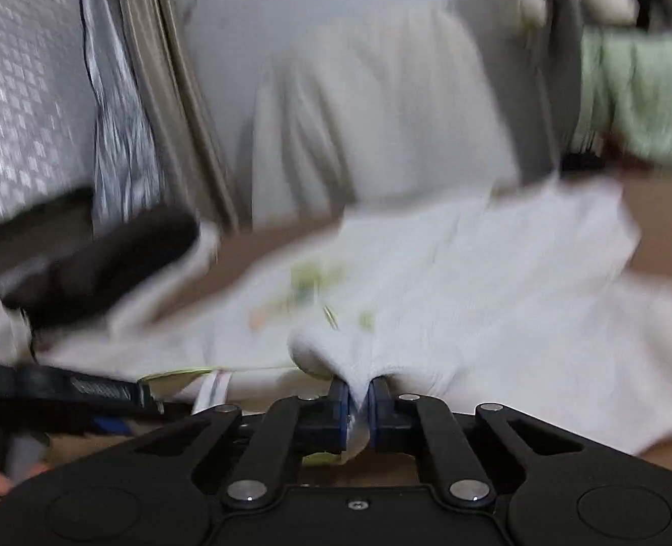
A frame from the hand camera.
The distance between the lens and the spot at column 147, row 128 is 128 centimeters.
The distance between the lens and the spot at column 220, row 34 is 133 centimeters.
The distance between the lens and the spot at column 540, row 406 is 16 centimeters.
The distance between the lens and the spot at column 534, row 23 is 80 centimeters.
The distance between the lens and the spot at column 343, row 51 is 97 centimeters.
